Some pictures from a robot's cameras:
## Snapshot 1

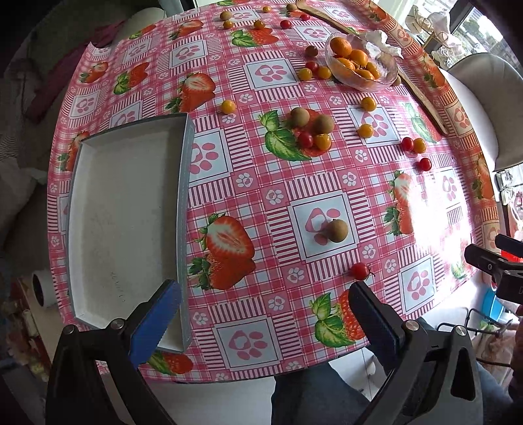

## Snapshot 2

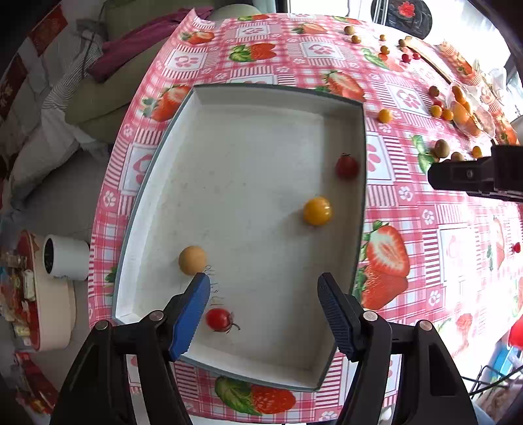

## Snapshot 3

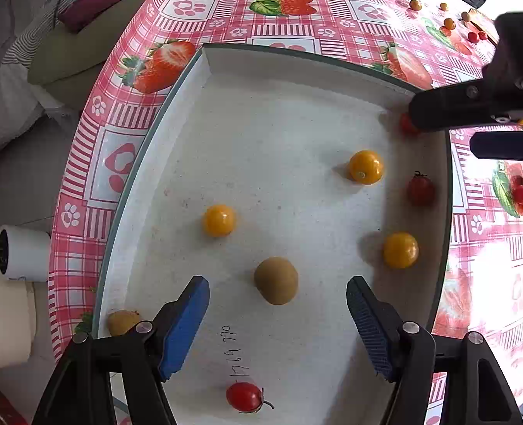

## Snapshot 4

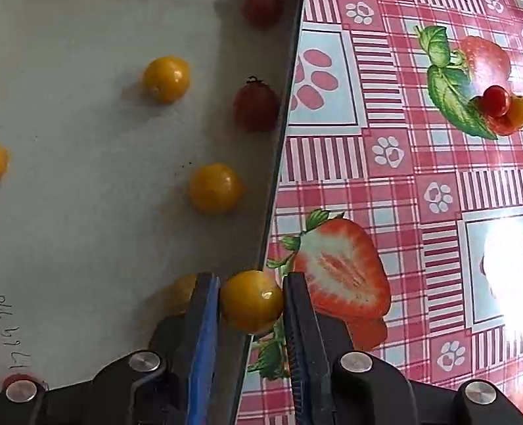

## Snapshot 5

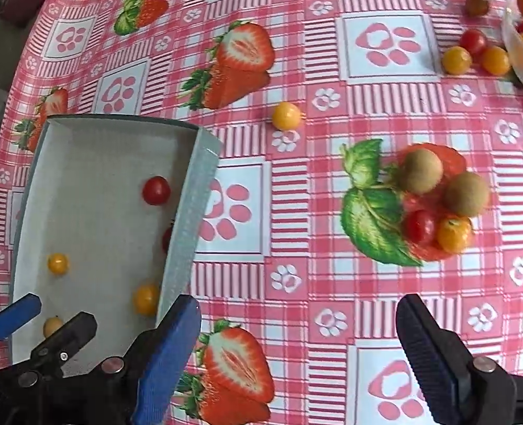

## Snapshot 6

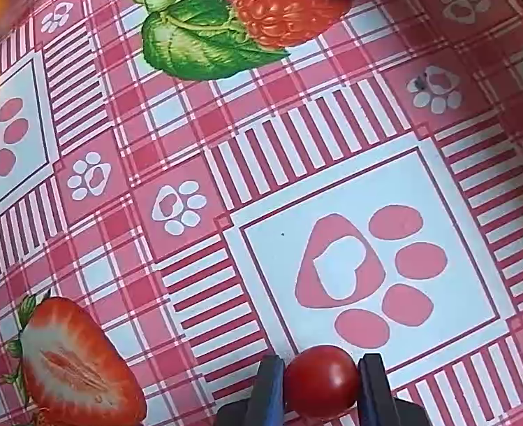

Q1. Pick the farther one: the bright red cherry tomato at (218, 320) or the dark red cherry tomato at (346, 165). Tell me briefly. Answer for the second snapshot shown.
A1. The dark red cherry tomato is further.

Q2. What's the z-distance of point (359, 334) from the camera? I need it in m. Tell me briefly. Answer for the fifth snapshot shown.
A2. Point (359, 334) sits about 0.186 m away.

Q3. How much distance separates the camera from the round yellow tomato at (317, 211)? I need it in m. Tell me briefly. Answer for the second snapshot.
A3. The round yellow tomato at (317, 211) sits about 0.174 m away.

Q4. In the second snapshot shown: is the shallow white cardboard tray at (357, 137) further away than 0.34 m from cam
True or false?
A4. false

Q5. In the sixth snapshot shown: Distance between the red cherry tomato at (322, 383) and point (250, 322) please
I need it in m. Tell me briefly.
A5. About 0.036 m, straight-line.

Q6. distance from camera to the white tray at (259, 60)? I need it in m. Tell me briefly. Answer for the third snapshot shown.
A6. Estimated at 0.172 m.

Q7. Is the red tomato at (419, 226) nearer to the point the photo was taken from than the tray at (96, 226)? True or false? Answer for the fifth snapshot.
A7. true

